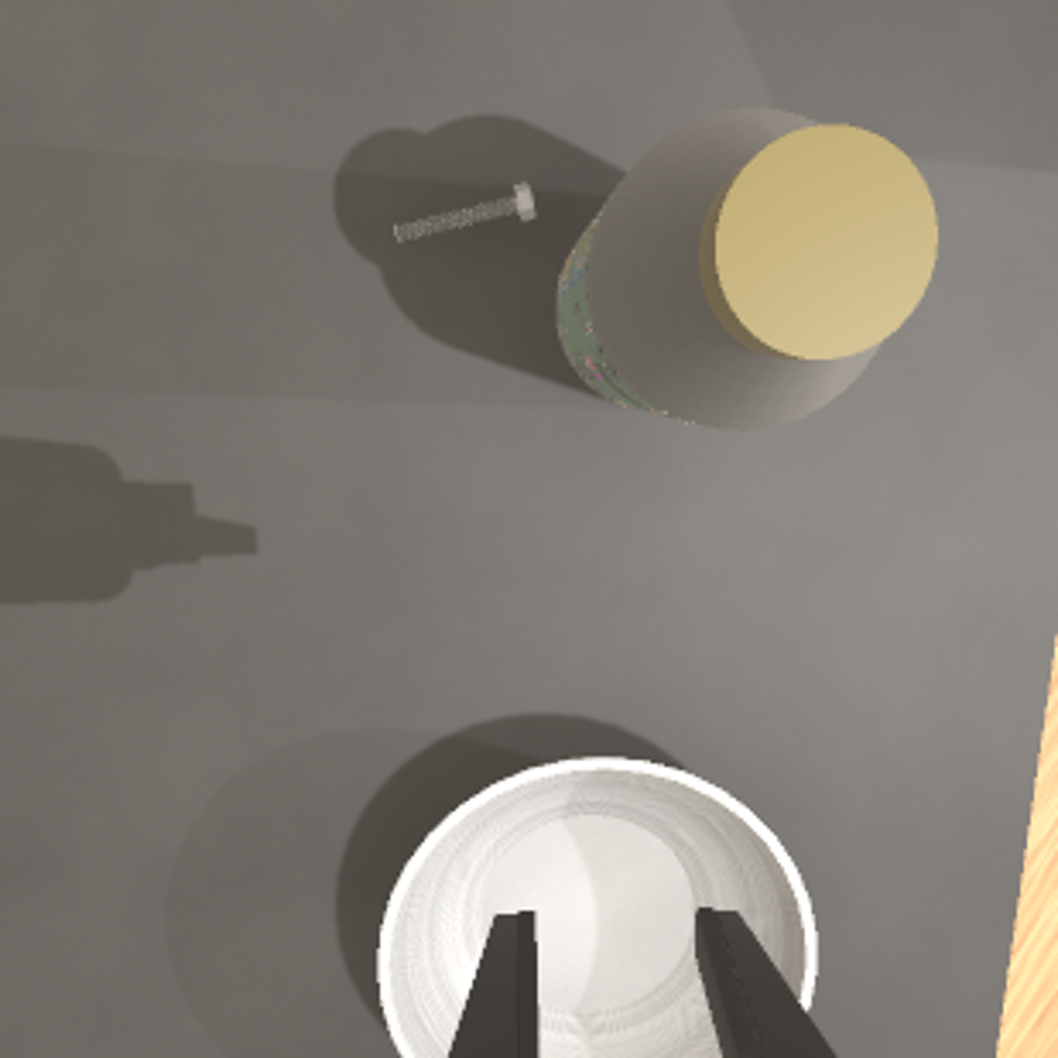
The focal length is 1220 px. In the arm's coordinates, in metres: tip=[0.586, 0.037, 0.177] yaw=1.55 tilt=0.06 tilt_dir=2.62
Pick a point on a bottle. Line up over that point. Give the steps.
Bottle: pixel (768, 268)
Where the gripper would land: (538, 604)
Offset right in the picture ~ 0.024 m
Offset up in the picture ~ 0.077 m
Picture right, in the arm's axes = (cos(yaw), sin(yaw)) = (cos(1.55), sin(1.55)) = (0.021, 1.000)
Picture up, in the arm's axes = (-sin(yaw), cos(yaw)) = (-1.000, 0.021)
Move = offset right * picture right + offset up * picture up = 0.024 * (0.021, 1.000) + 0.077 * (-1.000, 0.021) = (-0.076, 0.026) m
Target = tip + move = (0.586, 0.037) + (-0.076, 0.026) = (0.510, 0.063) m
Distance to move = sqrt((-0.076)**2 + 0.026**2) = 0.080 m
Lined up before moving (within 0.02 m)? 0.080 >= 0.02, so no
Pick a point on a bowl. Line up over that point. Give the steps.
Bowl: pixel (597, 943)
Where the gripper would land: (538, 604)
Offset right in the picture ~ 0.016 m
Offset up in the picture ~ -0.101 m
Picture right, in the arm's axes = (cos(yaw), sin(yaw)) = (cos(1.55), sin(1.55)) = (0.021, 1.000)
Picture up, in the arm's axes = (-sin(yaw), cos(yaw)) = (-1.000, 0.021)
Move = offset right * picture right + offset up * picture up = 0.016 * (0.021, 1.000) + (-0.101) * (-1.000, 0.021) = (0.101, 0.014) m
Target = tip + move = (0.586, 0.037) + (0.101, 0.014) = (0.687, 0.051) m
Distance to move = sqrt(0.101**2 + 0.014**2) = 0.102 m
Lined up before moving (within 0.02 m)? 0.102 >= 0.02, so no
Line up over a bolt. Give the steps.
Bolt: pixel (474, 213)
Where the gripper would land: (538, 604)
Offset right in the picture ~ -0.015 m
Offset up in the picture ~ 0.103 m
Picture right, in the arm's axes = (cos(yaw), sin(yaw)) = (cos(1.55), sin(1.55)) = (0.021, 1.000)
Picture up, in the arm's axes = (-sin(yaw), cos(yaw)) = (-1.000, 0.021)
Move = offset right * picture right + offset up * picture up = -0.015 * (0.021, 1.000) + 0.103 * (-1.000, 0.021) = (-0.103, -0.013) m
Target = tip + move = (0.586, 0.037) + (-0.103, -0.013) = (0.483, 0.024) m
Distance to move = sqrt((-0.103)**2 + (-0.013)**2) = 0.104 m
Lined up before moving (within 0.02 m)? 0.104 >= 0.02, so no
